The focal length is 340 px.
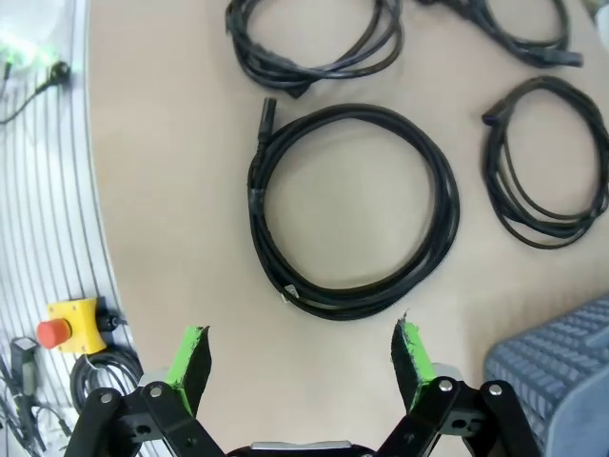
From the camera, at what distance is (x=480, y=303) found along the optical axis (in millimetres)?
266

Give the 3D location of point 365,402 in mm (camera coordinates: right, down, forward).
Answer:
(54, 144, 272)

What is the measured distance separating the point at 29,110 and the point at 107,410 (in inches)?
24.53

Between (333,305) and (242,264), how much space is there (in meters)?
0.08

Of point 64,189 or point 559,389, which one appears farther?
point 64,189

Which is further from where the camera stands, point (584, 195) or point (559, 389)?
point (584, 195)

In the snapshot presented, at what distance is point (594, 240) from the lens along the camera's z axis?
0.846 feet

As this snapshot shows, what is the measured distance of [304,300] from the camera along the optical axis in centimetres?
26.8

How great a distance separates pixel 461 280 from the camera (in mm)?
267

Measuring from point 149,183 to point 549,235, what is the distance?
36.1 centimetres

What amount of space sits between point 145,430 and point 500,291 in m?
0.28

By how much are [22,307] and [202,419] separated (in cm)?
42.7

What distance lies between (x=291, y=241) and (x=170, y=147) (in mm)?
135

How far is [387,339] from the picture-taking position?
27.1 cm

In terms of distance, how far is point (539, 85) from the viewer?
0.25 meters

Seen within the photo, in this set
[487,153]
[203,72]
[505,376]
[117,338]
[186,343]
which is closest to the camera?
[186,343]

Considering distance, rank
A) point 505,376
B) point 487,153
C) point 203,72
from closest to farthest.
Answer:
1. point 505,376
2. point 487,153
3. point 203,72

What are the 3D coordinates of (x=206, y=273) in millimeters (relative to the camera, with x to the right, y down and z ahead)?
(-82, 31, 279)

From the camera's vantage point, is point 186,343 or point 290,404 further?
point 290,404

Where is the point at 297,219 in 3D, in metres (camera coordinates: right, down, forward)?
(-0.005, -0.013, 0.274)

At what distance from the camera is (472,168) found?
266 millimetres

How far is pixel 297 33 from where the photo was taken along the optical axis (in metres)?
0.27

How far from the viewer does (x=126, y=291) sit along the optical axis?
283 mm
